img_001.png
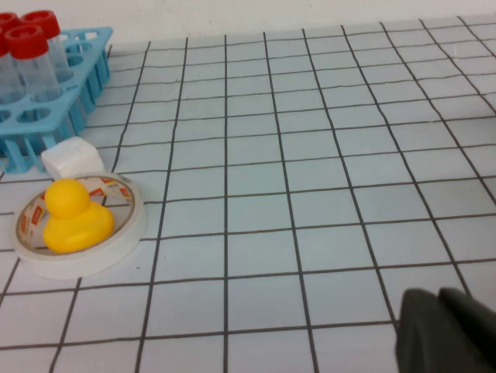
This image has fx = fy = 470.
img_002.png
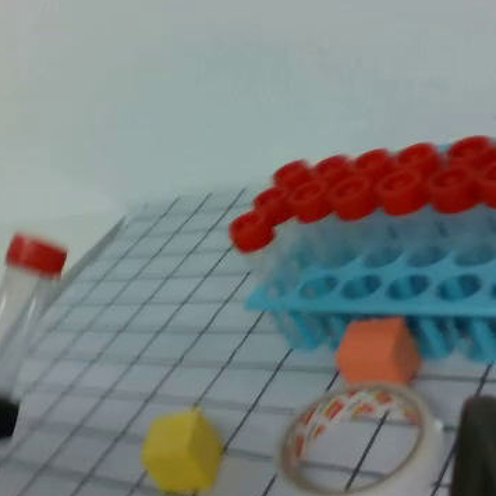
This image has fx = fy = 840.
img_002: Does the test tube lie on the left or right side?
right

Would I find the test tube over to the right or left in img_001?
left

